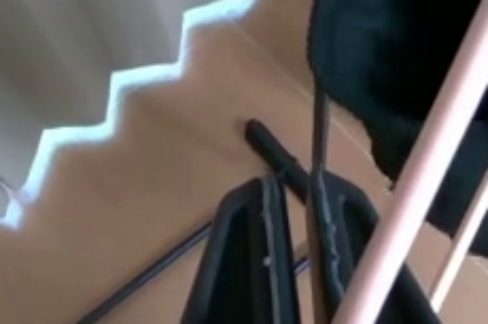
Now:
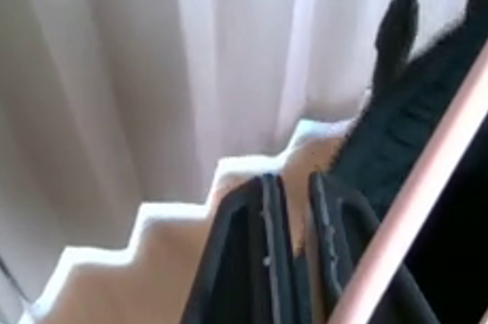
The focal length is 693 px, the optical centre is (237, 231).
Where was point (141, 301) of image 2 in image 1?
[128, 174]
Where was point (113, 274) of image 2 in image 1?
[95, 148]
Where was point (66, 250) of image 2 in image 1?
[44, 133]
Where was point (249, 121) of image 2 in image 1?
out of view
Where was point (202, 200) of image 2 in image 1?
[174, 60]
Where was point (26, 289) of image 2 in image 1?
[9, 179]
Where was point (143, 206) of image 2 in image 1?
[114, 76]
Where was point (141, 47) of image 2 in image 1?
out of view
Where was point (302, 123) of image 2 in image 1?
out of view
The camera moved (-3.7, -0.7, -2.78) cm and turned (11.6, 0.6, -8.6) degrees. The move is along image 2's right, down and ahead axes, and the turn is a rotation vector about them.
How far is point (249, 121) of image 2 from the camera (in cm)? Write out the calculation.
Same point in image 1: out of view, so can't triangulate
Depth by eye ≈ 142.9 cm
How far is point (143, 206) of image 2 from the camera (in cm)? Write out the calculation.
Same point in image 1: (114, 76)
Lens distortion: small
Corrected for the turn = (114, 76) rotated by (-11.6, -0.6, 8.6) degrees = (123, 202)
Parallax in x = 123 - 143 = -20 px
Pixels from centre = 123 - 237 = -114 px
Depth = (focal length * move right - pixels from centre * move ahead) / parallax = (693 * (-3.7) - (-114) * (-2.78)) / (-20) = (-2564.1 - 316.92) / (-20) = -2881.02 / (-20) = 144.1 cm
